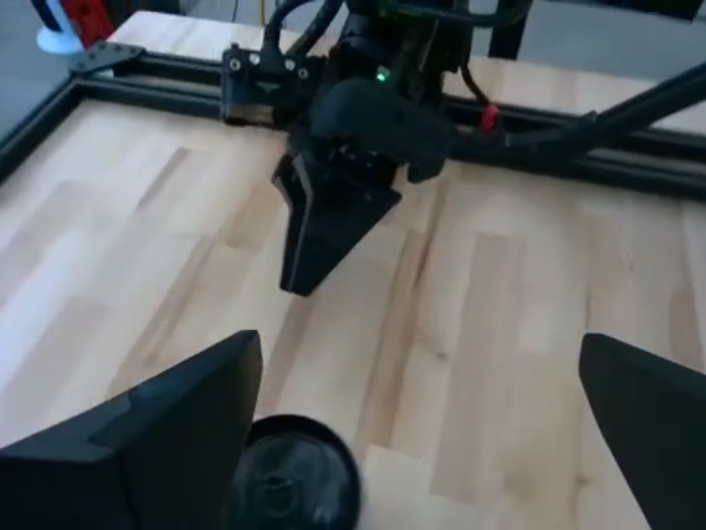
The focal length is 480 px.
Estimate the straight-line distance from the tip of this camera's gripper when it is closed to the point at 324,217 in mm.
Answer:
161

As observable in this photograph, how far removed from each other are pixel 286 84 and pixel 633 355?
0.736 feet

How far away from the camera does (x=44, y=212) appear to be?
44.4 cm

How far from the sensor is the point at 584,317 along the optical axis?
0.352 m

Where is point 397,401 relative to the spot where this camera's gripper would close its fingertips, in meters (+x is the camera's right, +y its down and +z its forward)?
(0.015, 0.073, 0.214)

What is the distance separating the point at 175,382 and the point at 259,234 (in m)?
0.345

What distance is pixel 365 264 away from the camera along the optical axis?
1.290ft

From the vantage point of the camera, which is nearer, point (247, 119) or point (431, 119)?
point (431, 119)

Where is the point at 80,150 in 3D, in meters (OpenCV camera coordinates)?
(-0.273, -0.114, 0.492)

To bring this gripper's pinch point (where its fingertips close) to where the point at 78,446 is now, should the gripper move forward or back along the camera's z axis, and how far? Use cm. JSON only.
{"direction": "back", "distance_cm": 4.9}

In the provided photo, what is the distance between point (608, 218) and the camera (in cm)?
40.8

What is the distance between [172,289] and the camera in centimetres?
38.8

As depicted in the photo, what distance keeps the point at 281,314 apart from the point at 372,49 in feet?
0.655

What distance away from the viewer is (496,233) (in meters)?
0.405

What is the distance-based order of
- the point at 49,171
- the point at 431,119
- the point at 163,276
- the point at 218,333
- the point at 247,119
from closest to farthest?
the point at 431,119
the point at 247,119
the point at 218,333
the point at 163,276
the point at 49,171

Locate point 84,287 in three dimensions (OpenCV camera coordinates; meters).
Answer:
(-0.216, 0.019, 0.394)

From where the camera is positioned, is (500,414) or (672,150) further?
(672,150)

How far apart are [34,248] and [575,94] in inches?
21.50

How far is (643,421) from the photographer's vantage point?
0.082m

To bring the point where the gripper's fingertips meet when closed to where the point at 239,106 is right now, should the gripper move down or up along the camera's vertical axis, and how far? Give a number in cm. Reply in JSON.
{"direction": "up", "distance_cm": 10.8}

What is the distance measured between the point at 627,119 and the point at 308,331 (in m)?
0.308

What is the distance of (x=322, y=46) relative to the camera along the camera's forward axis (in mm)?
280

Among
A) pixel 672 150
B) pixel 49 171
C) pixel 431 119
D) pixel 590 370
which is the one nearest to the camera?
pixel 590 370

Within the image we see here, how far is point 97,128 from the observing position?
51.1cm

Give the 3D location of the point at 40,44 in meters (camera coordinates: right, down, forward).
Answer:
(-1.359, -0.958, 2.142)

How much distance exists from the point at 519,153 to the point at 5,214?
47.3 centimetres

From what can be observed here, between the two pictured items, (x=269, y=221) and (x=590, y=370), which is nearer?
(x=590, y=370)
